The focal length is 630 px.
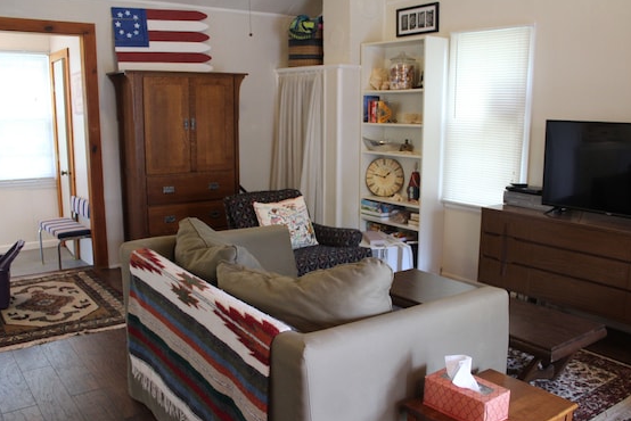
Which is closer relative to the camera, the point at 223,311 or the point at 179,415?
the point at 223,311

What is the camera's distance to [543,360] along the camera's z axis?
2828 mm

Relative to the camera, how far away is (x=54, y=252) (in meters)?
6.35

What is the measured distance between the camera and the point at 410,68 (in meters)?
4.98

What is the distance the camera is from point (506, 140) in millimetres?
4560

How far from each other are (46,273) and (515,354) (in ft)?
12.8

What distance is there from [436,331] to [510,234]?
2.33 metres

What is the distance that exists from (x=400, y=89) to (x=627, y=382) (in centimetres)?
273

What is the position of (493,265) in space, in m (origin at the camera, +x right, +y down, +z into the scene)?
(1.23, 0.38, 4.32)

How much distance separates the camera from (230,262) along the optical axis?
2.50 m

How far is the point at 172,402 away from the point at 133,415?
0.54 meters

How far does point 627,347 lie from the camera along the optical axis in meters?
3.78

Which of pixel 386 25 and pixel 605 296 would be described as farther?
pixel 386 25

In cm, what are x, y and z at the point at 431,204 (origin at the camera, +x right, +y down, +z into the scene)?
(93, -5, 502)

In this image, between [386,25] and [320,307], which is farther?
[386,25]

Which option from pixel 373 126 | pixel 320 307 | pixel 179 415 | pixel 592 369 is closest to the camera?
pixel 320 307

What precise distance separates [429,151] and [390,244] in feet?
2.59

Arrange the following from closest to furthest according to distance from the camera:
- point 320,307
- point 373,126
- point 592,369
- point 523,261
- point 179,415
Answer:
point 320,307
point 179,415
point 592,369
point 523,261
point 373,126

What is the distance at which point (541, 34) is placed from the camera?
4.25 meters

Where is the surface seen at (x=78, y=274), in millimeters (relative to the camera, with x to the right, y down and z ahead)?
(-1987, 539, 5322)

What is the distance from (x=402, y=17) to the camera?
17.2 ft

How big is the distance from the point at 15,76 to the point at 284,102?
267 centimetres

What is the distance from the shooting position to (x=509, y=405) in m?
1.88
